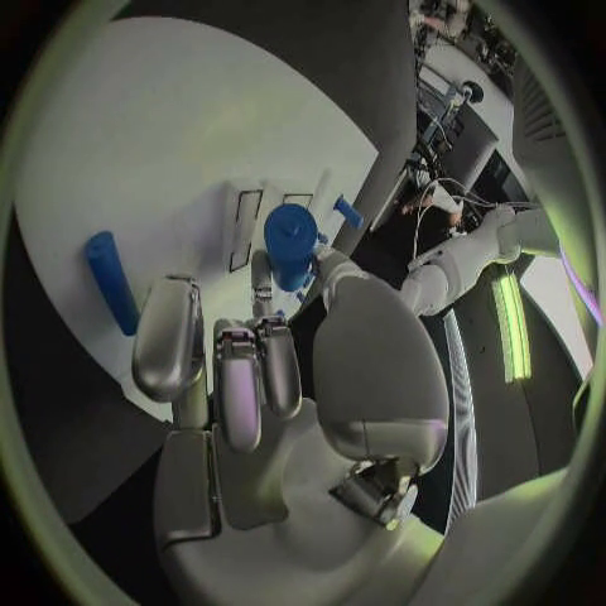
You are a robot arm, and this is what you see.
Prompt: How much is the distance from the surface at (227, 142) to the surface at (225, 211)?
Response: 3.7 cm.

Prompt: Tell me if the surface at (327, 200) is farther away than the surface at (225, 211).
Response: Yes.

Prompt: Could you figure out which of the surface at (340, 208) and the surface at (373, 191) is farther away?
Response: The surface at (373, 191).

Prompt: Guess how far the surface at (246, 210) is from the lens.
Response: 10.0 cm.

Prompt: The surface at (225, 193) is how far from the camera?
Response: 9.3 cm.

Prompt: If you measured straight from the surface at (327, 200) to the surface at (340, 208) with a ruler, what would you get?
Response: 2.2 cm.

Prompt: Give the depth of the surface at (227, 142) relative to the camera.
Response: 7.2 cm.

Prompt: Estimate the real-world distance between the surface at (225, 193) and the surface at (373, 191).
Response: 38.0 cm.

